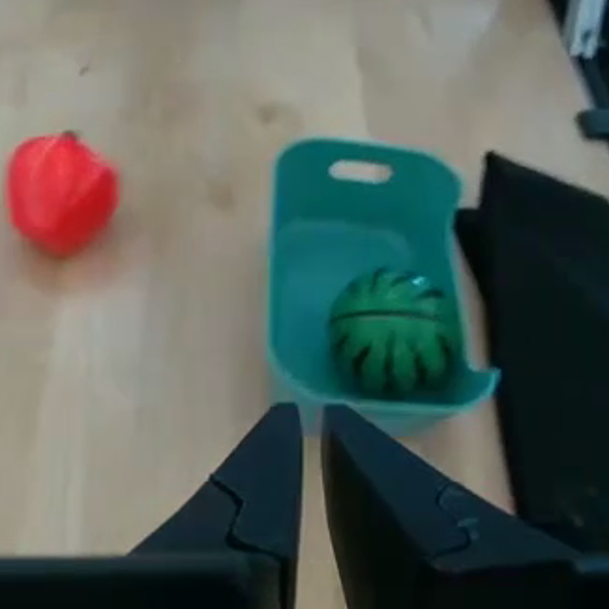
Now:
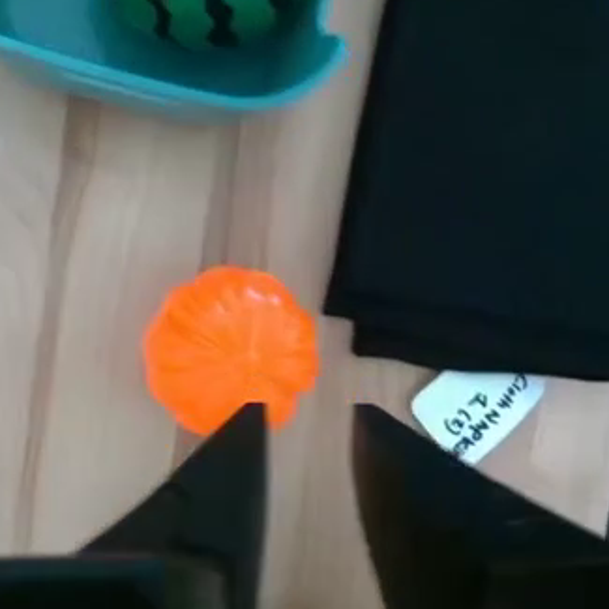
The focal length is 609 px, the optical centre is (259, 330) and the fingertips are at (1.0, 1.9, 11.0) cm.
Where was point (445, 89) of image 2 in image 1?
[547, 391]
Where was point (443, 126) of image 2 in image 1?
[555, 412]
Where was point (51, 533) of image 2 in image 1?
out of view
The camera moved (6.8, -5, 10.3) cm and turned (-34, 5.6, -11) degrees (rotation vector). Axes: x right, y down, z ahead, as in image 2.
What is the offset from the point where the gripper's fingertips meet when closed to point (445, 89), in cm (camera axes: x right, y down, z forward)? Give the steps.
Match in image 1: (547, 391)
Lens distortion: small
Corrected for the turn = (547, 391) rotated by (34, -5.6, 11) degrees = (519, 66)
Shift in x = 519 - 445 = 74 px
Pixels from centre = 519 - 259 = 260 px
Depth = (focal length * move right - pixels from centre * move ahead) / shift = (609 * 6.8 - 260 * 10.3) / 74 = (4141.2 - 2678) / 74 = 1463.2 / 74 = 19.8 cm
Right of the camera = (x - centre x) * depth / focal length = (445 - 259) * 19.8 / 609 = 6.0 cm
Down from the camera = (y - centre y) * depth / focal length = (89 - 330) * 19.8 / 609 = -7.8 cm
Offset = (right, down, depth) - fingertips = (6.0, -7.8, 19.8) - (1.0, 1.9, 11.0) = (5.0, -9.7, 8.8) cm
Would closing now pinch that exact spot? no
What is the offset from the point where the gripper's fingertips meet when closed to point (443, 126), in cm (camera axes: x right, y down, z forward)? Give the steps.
Match in image 1: (555, 412)
Lens distortion: small
Corrected for the turn = (555, 412) rotated by (34, -5.6, 11) degrees = (517, 91)
Shift in x = 517 - 443 = 74 px
Pixels from centre = 517 - 259 = 258 px
Depth = (focal length * move right - pixels from centre * move ahead) / shift = (609 * 6.8 - 258 * 10.3) / 74 = (4141.2 - 2657.4) / 74 = 1483.8 / 74 = 20.1 cm
Right of the camera = (x - centre x) * depth / focal length = (443 - 259) * 20.1 / 609 = 6.1 cm
Down from the camera = (y - centre y) * depth / focal length = (126 - 330) * 20.1 / 609 = -6.7 cm
Offset = (right, down, depth) - fingertips = (6.1, -6.7, 20.1) - (1.0, 1.9, 11.0) = (5.1, -8.6, 9.1) cm
Would closing now pinch that exact spot? no
